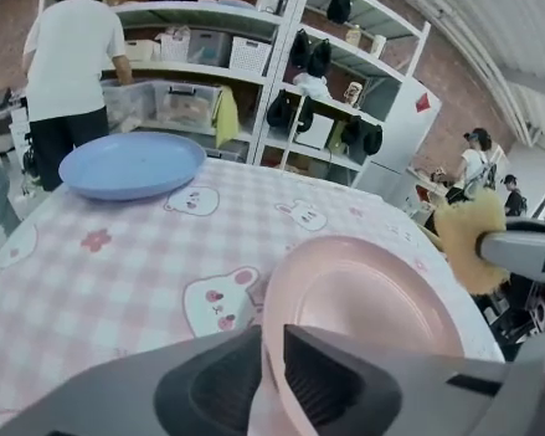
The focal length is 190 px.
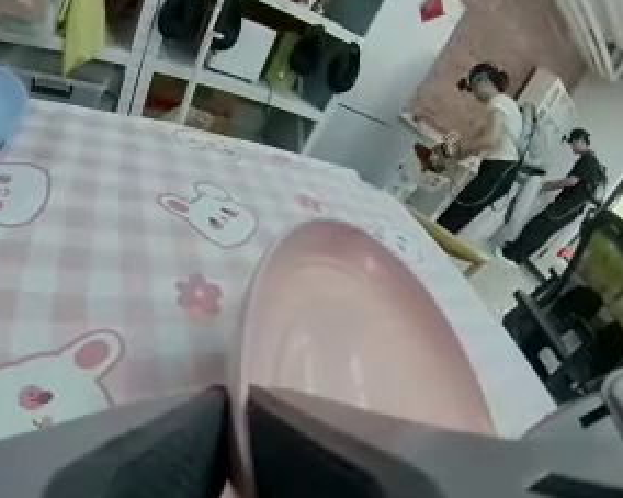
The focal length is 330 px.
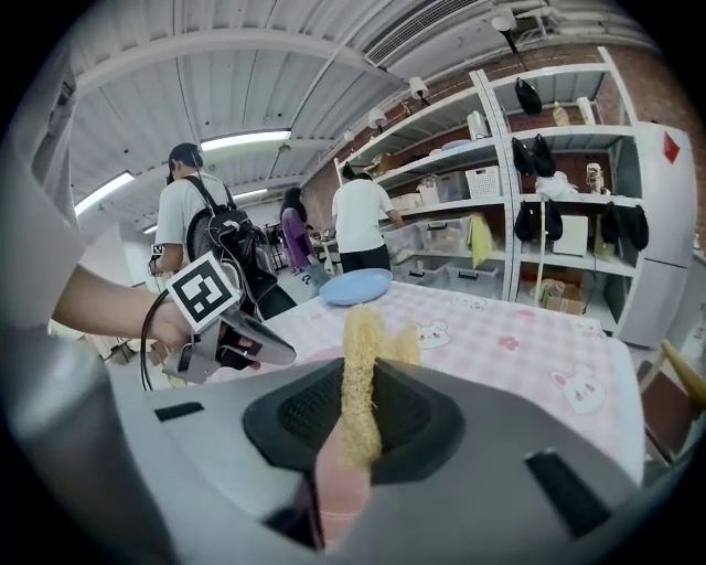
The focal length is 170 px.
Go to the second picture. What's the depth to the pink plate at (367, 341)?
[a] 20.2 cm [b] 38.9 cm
a
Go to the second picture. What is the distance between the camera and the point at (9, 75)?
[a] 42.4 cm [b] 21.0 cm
b
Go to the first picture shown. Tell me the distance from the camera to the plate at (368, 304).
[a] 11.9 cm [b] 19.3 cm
b
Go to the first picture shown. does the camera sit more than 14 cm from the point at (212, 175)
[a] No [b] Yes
b
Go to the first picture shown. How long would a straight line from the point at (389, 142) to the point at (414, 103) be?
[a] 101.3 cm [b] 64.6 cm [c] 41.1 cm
c
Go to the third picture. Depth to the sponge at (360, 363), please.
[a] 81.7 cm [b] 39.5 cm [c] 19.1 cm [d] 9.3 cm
d
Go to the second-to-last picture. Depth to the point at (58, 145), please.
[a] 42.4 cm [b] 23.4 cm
b
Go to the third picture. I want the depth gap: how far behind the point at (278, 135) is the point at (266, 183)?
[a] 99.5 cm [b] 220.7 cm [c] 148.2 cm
b
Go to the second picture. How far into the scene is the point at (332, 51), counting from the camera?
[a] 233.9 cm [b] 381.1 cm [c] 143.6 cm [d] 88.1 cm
c
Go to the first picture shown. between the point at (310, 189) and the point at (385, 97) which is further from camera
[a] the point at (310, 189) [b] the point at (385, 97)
b
